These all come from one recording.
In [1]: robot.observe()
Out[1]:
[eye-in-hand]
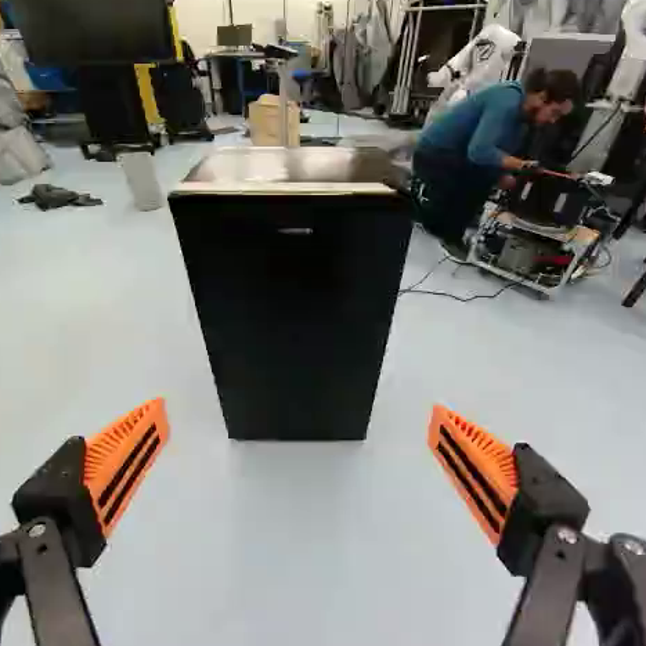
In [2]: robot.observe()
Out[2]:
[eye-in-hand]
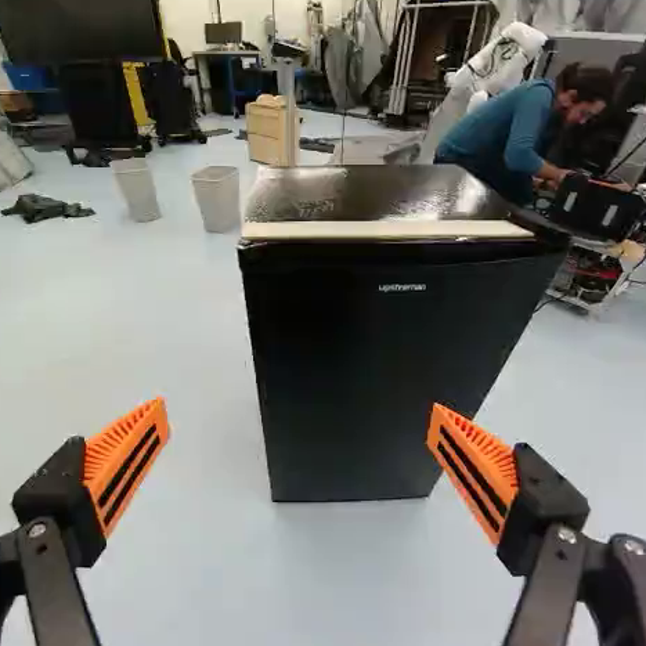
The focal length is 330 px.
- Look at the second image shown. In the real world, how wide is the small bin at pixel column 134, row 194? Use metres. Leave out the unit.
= 0.240
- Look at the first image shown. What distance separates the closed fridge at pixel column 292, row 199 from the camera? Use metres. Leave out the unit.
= 0.584
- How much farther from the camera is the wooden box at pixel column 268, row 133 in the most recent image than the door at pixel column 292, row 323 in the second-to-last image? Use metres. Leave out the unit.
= 2.566
